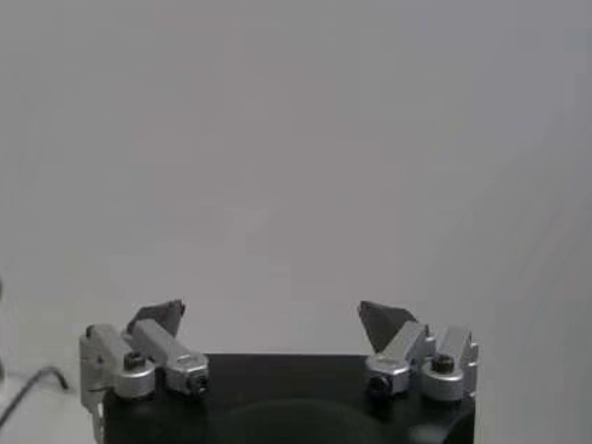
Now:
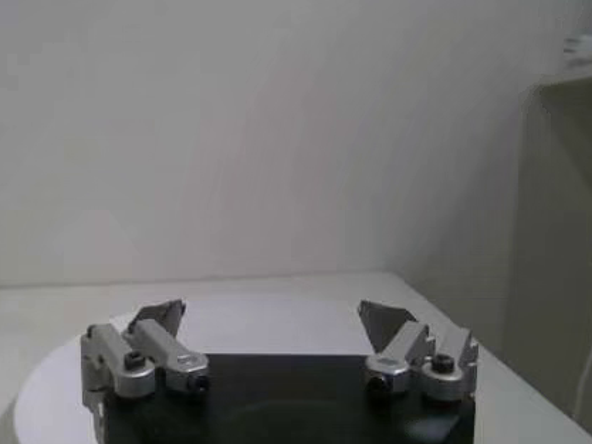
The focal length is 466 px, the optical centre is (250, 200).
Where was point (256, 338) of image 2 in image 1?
out of view
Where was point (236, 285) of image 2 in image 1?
out of view
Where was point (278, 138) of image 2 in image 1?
[460, 298]
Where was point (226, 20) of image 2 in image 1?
[408, 133]
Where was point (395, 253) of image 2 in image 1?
out of view
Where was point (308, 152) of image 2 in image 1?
[502, 325]
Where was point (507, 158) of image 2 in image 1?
out of view
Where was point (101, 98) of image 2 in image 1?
[235, 211]
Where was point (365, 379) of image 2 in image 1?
on the gripper
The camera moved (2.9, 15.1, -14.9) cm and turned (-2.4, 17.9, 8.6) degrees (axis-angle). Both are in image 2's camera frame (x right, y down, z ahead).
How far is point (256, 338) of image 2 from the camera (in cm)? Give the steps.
Same point in image 1: out of view, so can't triangulate
Depth by eye ≈ 48.4 cm
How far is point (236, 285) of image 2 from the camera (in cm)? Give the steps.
Same point in image 1: out of view, so can't triangulate
Depth by eye ≈ 67.5 cm
